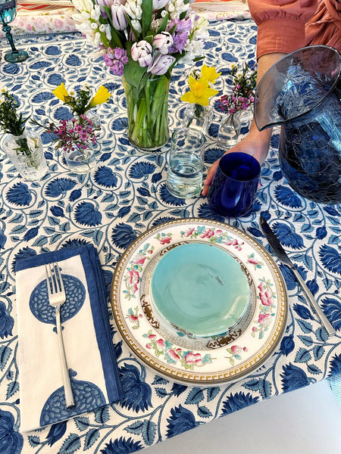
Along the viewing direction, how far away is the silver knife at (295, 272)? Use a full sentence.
The image puts the silver knife at (295, 272) at a depth of 686 mm.
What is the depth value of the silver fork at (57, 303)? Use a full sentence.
The silver fork at (57, 303) appears at a camera distance of 636 mm.
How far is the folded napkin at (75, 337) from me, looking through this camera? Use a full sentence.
From the viewpoint of this photo, the folded napkin at (75, 337) is 616 mm away.
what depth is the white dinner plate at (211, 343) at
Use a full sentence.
The z-distance from the camera to the white dinner plate at (211, 343) is 603 mm.
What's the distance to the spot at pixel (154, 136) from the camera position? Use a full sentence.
The estimated depth of the spot at pixel (154, 136) from the camera is 811 mm.
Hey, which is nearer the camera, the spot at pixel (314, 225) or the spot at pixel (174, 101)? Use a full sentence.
Checking the spot at pixel (314, 225) against the spot at pixel (174, 101), the one with less depth is the spot at pixel (314, 225).
